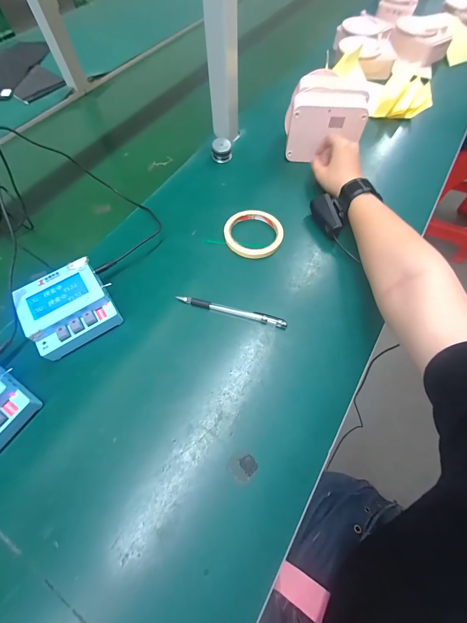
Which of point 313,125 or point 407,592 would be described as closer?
point 407,592

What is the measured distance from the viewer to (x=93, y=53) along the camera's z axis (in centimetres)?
80.8

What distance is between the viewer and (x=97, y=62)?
0.824 m

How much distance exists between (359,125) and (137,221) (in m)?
0.416

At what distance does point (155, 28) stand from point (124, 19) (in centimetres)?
9.2

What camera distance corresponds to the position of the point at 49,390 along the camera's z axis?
34.0 centimetres

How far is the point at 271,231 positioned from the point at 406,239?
0.201 m

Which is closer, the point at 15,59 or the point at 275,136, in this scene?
the point at 275,136

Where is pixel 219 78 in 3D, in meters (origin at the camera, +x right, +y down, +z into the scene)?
(-0.025, -0.401, 0.456)

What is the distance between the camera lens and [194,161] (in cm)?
52.3

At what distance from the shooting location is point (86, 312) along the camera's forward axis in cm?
34.3

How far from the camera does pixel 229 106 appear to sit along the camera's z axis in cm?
49.2

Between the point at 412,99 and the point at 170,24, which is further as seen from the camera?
the point at 170,24

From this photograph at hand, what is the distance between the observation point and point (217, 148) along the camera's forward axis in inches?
19.86

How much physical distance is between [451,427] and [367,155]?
25.28 inches

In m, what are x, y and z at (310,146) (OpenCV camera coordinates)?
(0.142, -0.304, 0.489)

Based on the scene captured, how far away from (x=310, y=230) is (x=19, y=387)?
470 mm

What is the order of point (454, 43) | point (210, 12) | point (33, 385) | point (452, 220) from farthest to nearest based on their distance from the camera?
point (452, 220) → point (454, 43) → point (210, 12) → point (33, 385)

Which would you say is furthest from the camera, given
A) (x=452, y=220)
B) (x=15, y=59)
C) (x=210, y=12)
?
(x=452, y=220)

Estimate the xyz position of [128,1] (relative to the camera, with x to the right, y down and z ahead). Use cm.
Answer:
(-31.8, -93.6, 80.1)

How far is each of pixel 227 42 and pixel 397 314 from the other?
0.483 meters

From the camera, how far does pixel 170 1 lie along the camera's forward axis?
2.730ft

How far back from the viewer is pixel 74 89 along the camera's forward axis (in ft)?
2.167
